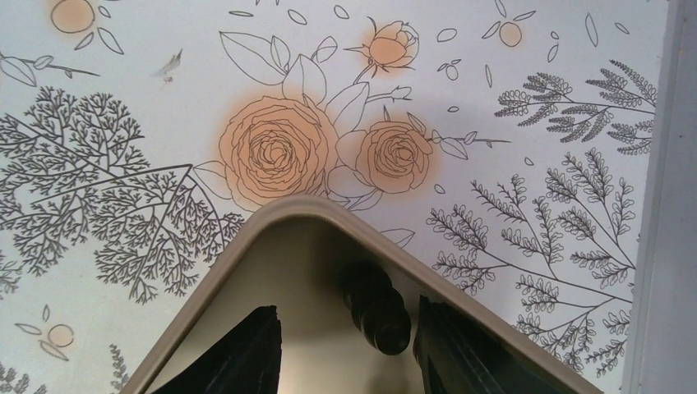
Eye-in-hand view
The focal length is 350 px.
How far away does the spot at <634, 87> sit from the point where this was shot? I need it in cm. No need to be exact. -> The spot at <634, 87> sits about 14 centimeters away.
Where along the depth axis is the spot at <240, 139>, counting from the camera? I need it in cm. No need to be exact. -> Close to 12 centimeters.
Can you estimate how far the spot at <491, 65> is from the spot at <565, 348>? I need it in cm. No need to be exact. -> The distance is about 11 centimeters.
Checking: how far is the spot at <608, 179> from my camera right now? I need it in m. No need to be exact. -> 0.14 meters.
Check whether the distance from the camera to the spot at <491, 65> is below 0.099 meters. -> no
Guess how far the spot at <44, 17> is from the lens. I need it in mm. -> I'd say 110 millimeters.
